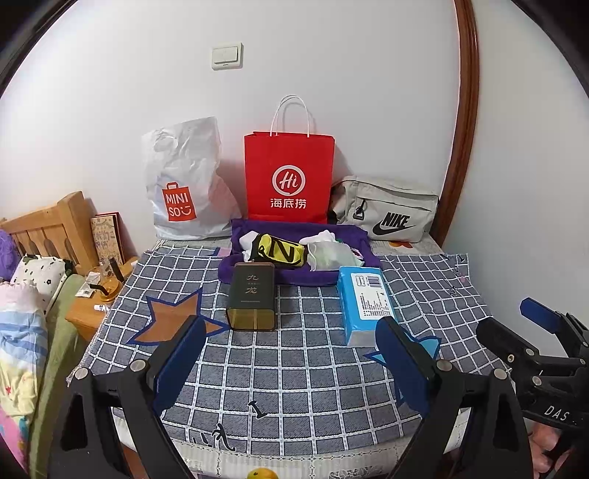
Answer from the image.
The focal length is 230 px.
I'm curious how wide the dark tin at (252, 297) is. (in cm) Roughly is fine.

8 cm.

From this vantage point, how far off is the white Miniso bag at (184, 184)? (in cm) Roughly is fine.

47 cm.

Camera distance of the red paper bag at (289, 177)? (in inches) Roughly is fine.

22 in.

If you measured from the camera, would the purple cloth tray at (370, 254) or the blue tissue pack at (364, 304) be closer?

The blue tissue pack.

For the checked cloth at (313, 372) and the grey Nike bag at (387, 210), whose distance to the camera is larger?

The grey Nike bag.

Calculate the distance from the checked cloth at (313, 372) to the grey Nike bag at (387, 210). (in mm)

482 mm.

